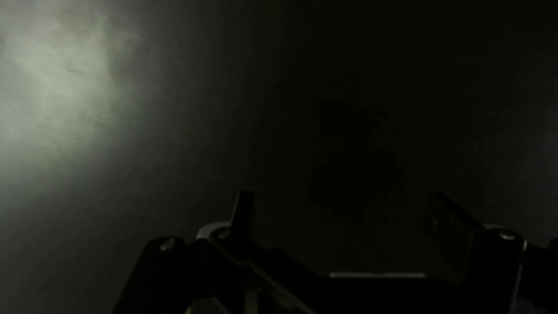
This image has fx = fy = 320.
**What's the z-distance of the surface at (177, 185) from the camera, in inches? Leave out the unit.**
8.2

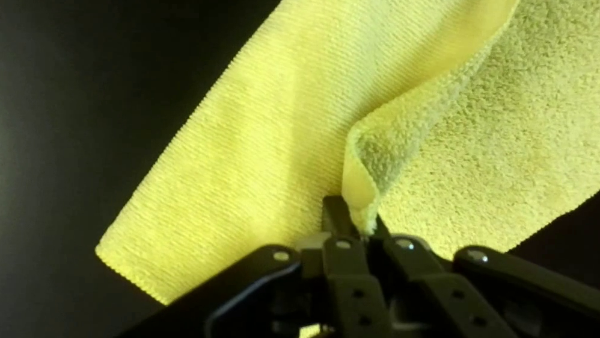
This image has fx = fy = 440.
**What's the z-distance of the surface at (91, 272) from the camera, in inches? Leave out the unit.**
8.6

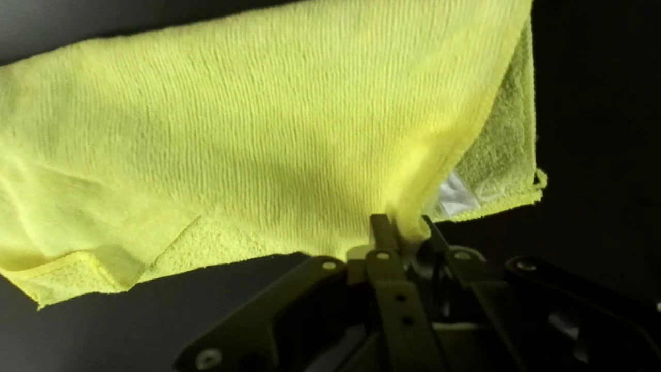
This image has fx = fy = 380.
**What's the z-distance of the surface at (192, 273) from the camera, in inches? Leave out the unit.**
10.7

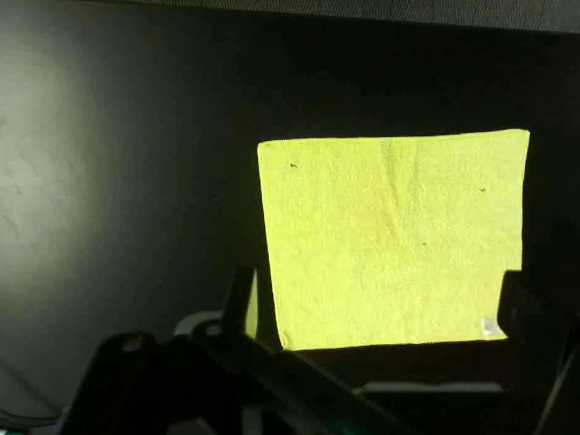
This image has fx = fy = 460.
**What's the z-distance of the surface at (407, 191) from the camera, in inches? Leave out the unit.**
24.6

